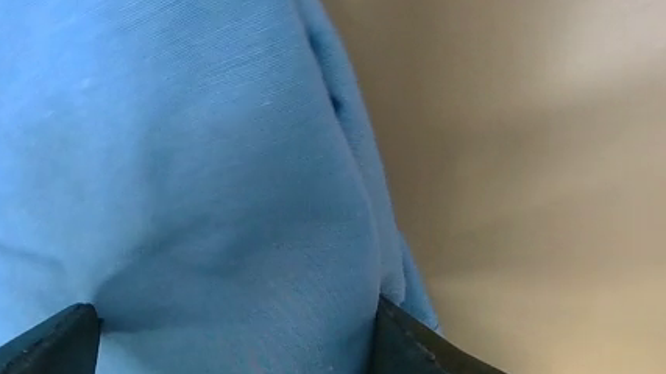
how far ahead along the gripper direction is the blue cloth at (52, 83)
In m, please.
0.024

For alignment with the blue cloth, what lateral step should the arm take (m)?
left: 0.036

